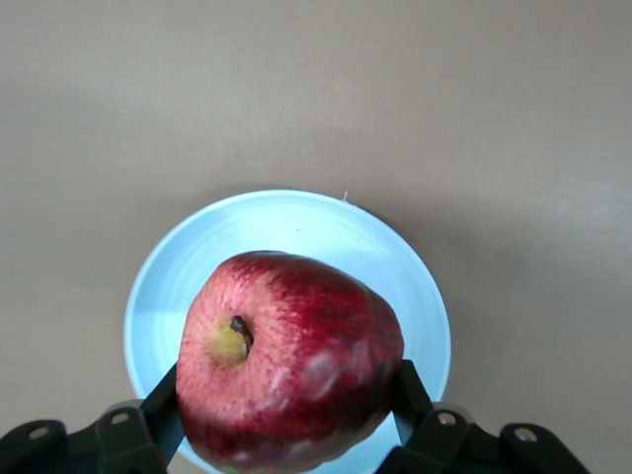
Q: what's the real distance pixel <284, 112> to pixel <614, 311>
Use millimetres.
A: 246 mm.
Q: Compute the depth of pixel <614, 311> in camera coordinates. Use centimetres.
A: 24.5 cm.
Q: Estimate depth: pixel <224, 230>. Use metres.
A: 0.232 m.
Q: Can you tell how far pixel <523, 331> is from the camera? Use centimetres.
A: 25.0 cm.
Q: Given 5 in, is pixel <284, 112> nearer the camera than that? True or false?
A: False.
